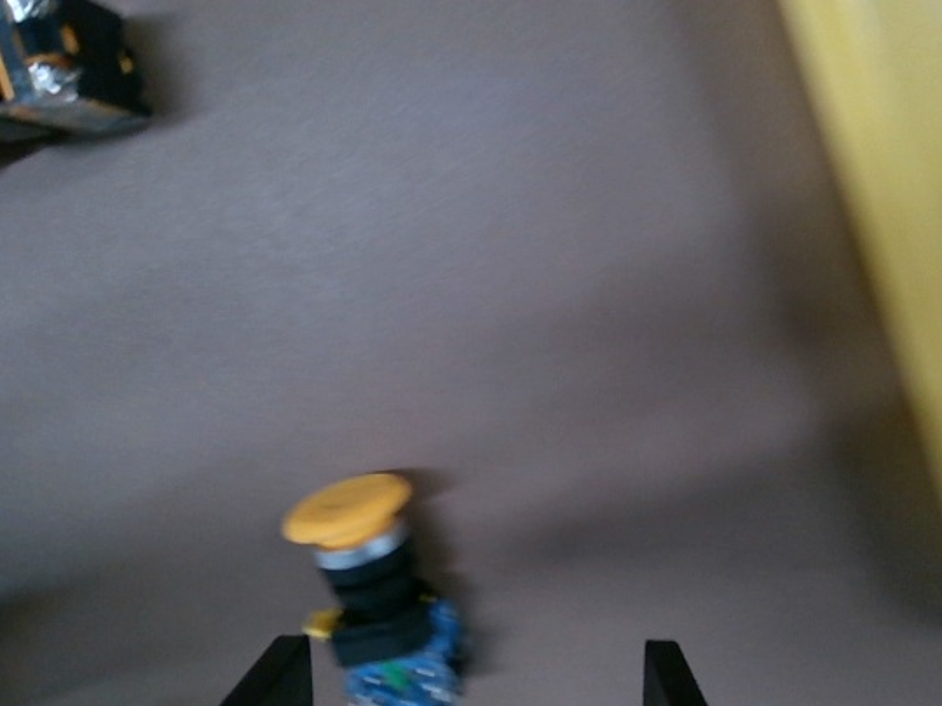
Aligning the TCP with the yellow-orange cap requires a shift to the left.
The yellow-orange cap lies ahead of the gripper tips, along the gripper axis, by four centimetres.
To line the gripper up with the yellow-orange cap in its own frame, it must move three centimetres up.
